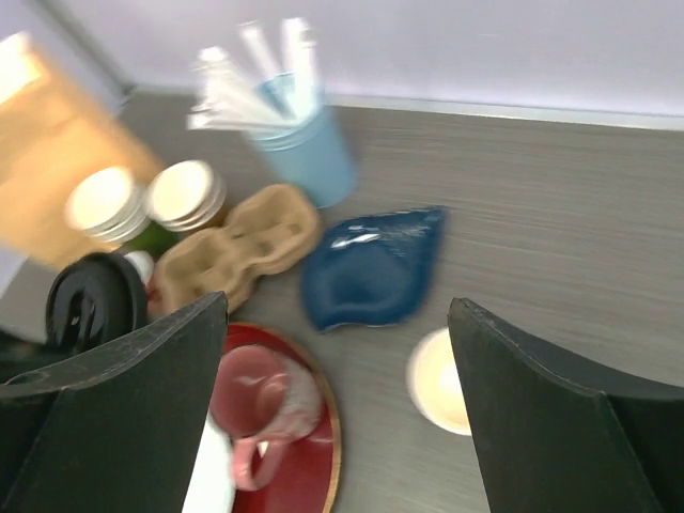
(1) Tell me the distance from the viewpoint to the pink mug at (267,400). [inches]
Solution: 19.5 inches
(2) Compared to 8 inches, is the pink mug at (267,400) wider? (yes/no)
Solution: no
